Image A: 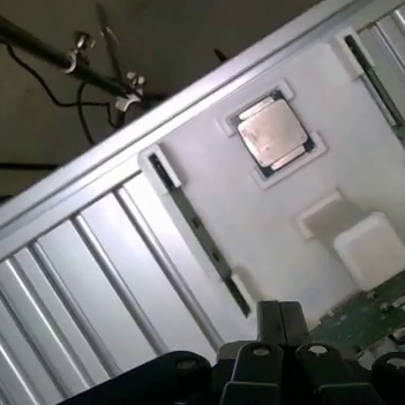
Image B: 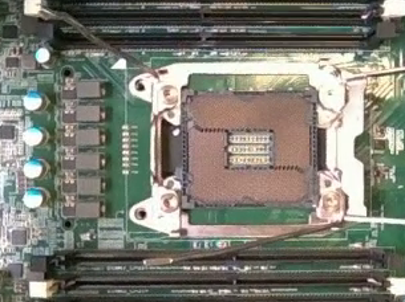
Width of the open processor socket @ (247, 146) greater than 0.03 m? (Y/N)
Y
